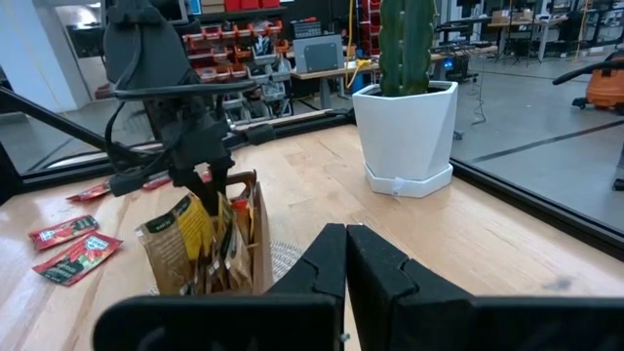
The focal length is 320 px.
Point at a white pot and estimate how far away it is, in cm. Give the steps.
Location: (406, 123)
Endpoints: (361, 138), (451, 138)
Apparent size = 451 - 361 = 90 px
True size ≈ 12.2 cm
Distance from the camera = focal length * true size / apparent size = 320 * 12.2 / 90 = 43.4 cm
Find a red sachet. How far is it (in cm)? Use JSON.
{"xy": [74, 262], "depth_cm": 38.2}
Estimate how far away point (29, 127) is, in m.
4.083
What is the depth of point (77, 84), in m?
3.948
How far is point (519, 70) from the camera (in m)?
5.045
